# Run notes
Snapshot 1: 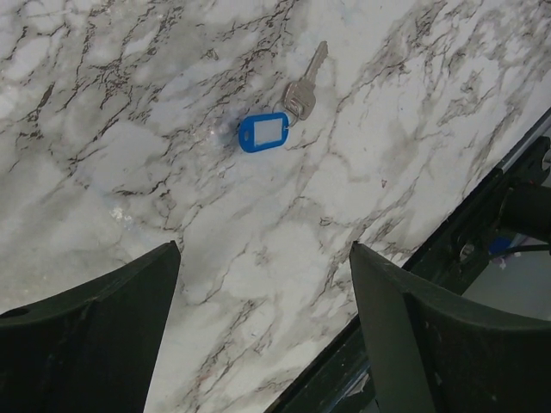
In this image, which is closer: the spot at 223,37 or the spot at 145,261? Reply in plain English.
Comparing how far the spot at 223,37 and the spot at 145,261 are from the camera, the nearer is the spot at 145,261.
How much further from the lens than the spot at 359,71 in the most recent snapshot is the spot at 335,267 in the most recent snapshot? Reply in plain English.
The difference in camera distance, the spot at 335,267 in the most recent snapshot minus the spot at 359,71 in the most recent snapshot, is 2.2 in.
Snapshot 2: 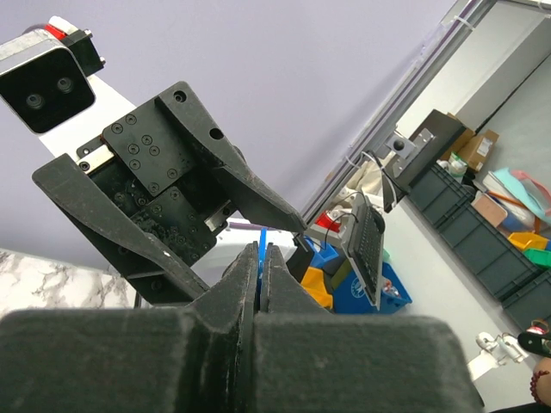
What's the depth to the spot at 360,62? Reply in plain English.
The spot at 360,62 lies at roughly 25.9 in from the camera.
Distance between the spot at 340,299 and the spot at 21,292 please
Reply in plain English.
Straight-line distance, the spot at 340,299 to the spot at 21,292: 91.1 in.
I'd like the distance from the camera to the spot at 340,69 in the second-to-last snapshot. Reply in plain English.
The camera's distance to the spot at 340,69 in the second-to-last snapshot comes out to 9.4 in.
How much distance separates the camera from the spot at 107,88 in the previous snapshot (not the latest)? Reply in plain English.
The spot at 107,88 in the previous snapshot (not the latest) has a depth from the camera of 6.6 in.
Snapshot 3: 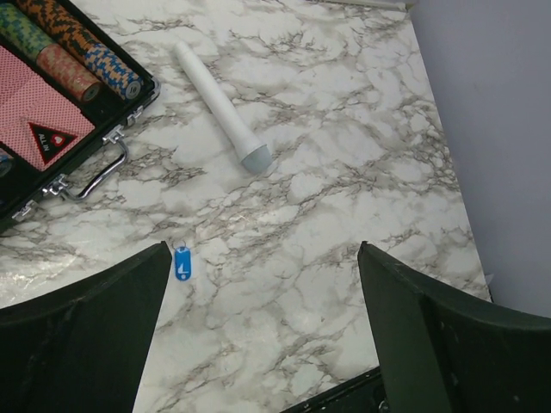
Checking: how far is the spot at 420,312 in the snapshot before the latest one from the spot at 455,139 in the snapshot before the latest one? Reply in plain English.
The spot at 420,312 in the snapshot before the latest one and the spot at 455,139 in the snapshot before the latest one sit about 81.3 in from each other.
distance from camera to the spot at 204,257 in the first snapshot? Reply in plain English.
Relative to the camera, the spot at 204,257 in the first snapshot sits at a depth of 9.0 in.
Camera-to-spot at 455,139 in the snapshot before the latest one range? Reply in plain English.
Along the camera's viewing axis, the spot at 455,139 in the snapshot before the latest one is 25.0 in out.
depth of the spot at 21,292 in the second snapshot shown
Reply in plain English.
The spot at 21,292 in the second snapshot shown is at a depth of 26.3 in.
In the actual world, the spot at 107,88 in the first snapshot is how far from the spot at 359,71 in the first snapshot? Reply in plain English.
The straight-line distance between the spot at 107,88 in the first snapshot and the spot at 359,71 in the first snapshot is 6.8 in.
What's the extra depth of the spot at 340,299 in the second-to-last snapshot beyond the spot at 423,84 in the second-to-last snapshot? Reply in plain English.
Compared with the spot at 423,84 in the second-to-last snapshot, the spot at 340,299 in the second-to-last snapshot is farther from the lens by 78.1 in.
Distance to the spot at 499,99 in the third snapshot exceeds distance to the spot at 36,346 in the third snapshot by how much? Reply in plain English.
The spot at 499,99 in the third snapshot is more remote from the camera than the spot at 36,346 in the third snapshot by 24.1 in.
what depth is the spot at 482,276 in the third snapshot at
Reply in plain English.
Along the camera's viewing axis, the spot at 482,276 in the third snapshot is 28.8 in out.
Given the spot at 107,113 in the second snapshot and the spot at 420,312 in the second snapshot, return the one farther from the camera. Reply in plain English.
Depth comparison of the spot at 107,113 in the second snapshot and the spot at 420,312 in the second snapshot: the farther is the spot at 420,312 in the second snapshot.
